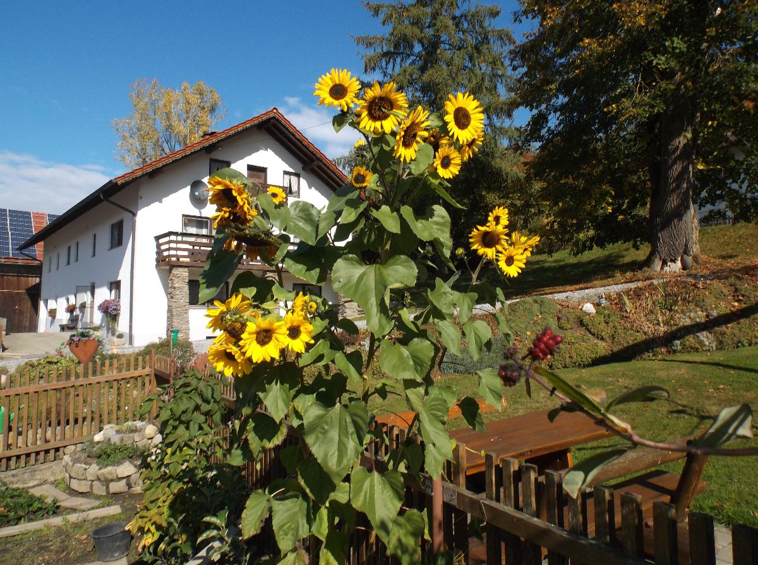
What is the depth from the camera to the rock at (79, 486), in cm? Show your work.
Opposite edges: (67, 484), (91, 487)
Real span across the view ~ 25.1 cm
Apparent span = sqrt((91 - 67)**2 + (487 - 484)**2) = 24 px
Focal length ~ 520 px
Depth = focal length * real span / apparent span = 520 * 25.1 / 24 = 543.8 cm
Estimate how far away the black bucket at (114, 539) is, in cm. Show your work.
Opposite edges: (91, 537), (131, 537)
Real span across the view ~ 30.5 cm
Apparent span = 131 - 91 = 40 px
Depth = focal length * real span / apparent span = 520 * 30.5 / 40 = 396.5 cm
